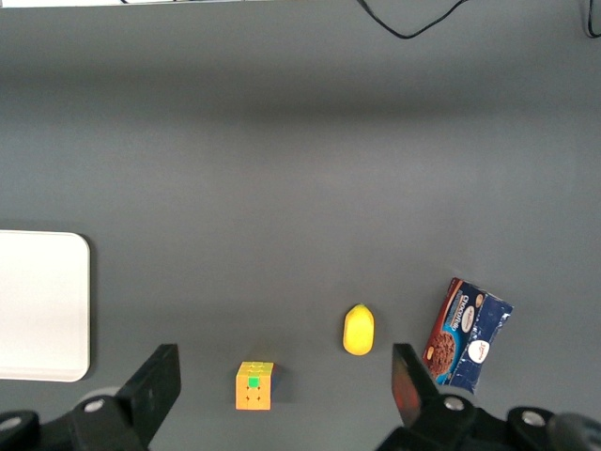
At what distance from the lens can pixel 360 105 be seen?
0.59m

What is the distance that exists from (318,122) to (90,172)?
0.38 m

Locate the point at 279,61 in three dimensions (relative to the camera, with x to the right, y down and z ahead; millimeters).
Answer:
(-42, -255, 590)

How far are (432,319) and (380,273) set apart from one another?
0.11m

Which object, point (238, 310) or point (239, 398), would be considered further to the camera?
point (238, 310)

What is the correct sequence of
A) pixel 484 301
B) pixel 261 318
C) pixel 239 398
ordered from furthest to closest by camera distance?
pixel 261 318 > pixel 239 398 > pixel 484 301

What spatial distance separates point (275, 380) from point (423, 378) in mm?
557

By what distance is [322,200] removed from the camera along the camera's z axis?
0.60m

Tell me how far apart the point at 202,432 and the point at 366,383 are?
290 millimetres

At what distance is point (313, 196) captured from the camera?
1.962 ft

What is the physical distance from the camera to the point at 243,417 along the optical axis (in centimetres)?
62.7

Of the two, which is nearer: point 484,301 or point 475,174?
point 484,301

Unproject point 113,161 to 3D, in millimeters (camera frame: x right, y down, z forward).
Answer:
(-312, -100, 606)

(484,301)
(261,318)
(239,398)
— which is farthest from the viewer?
(261,318)

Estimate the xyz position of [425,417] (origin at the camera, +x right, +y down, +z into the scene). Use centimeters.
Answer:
(3.0, 4.9, 9.4)

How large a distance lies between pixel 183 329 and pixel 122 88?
40.2 centimetres

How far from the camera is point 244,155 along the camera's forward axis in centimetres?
59.8

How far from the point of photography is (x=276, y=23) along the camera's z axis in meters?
0.59

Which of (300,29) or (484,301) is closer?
(484,301)

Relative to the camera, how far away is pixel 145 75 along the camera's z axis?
59.6 centimetres

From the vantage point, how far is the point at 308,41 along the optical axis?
586 millimetres

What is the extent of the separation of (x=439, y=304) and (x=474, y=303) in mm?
77

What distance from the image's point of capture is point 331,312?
23.94 inches
